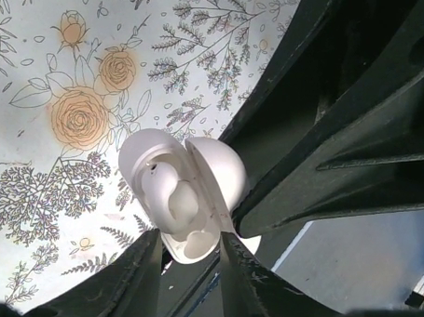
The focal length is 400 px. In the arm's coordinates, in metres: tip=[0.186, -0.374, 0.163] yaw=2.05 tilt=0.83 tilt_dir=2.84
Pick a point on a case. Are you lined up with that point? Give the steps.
Case: pixel (180, 189)
Where the gripper would land if it went straight down: (184, 235)
Gap right in the image ≈ -0.005 m
Gap up in the image ≈ 0.022 m
Image right, in the arm's axes = (cos(yaw), sin(yaw)) = (cos(2.05), sin(2.05)) = (-0.461, 0.887)
Image up, in the arm's axes = (-sin(yaw), cos(yaw)) = (-0.887, -0.461)
Move = gap right * image right + gap up * image up = -0.005 * (-0.461, 0.887) + 0.022 * (-0.887, -0.461) = (-0.017, -0.015) m
Goal = tip + move = (0.186, -0.374) + (-0.017, -0.015) = (0.169, -0.389) m
Length of the move = sqrt((-0.017)^2 + (-0.015)^2) = 0.023 m
Lined up (within 0.02 m)? 0.023 >= 0.02, so no
